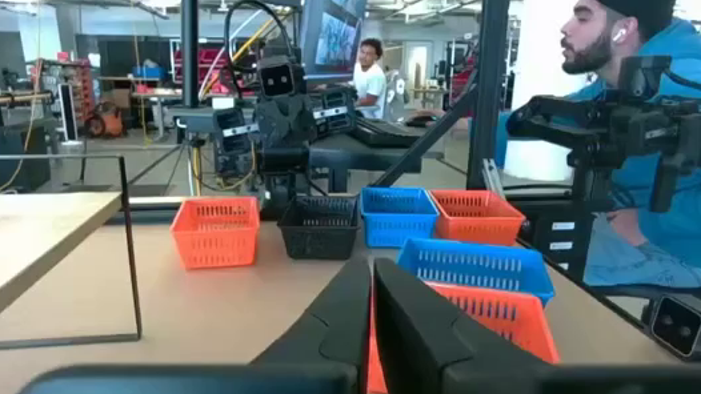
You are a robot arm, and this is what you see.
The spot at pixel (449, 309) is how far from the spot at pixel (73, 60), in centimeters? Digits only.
464

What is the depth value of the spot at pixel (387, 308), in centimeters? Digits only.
9

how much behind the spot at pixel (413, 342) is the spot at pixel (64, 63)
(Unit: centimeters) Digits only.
367

